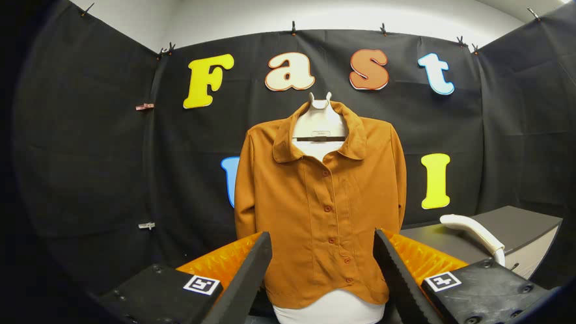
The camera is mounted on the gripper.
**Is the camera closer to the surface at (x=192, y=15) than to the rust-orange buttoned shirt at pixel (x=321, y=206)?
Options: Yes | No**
No

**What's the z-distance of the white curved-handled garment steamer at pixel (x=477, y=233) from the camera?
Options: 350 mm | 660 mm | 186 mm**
350 mm

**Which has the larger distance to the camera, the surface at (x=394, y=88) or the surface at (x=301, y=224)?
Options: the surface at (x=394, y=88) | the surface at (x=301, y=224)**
the surface at (x=394, y=88)

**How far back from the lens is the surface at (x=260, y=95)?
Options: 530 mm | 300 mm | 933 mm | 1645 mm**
933 mm

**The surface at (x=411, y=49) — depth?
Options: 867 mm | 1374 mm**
867 mm

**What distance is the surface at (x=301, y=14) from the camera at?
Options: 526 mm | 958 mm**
958 mm

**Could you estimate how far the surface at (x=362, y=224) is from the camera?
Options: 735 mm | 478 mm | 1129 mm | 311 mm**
478 mm

